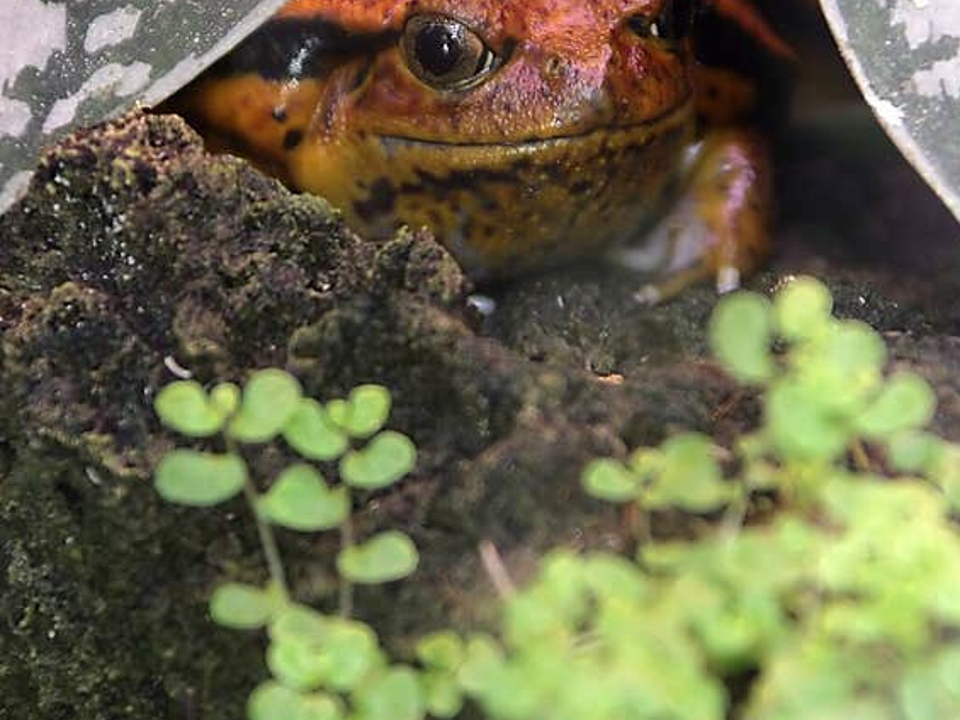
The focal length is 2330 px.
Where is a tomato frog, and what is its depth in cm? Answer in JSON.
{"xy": [512, 89], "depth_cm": 22.2}
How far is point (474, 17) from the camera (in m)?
0.219
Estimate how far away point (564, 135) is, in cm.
22.3
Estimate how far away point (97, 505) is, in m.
0.189
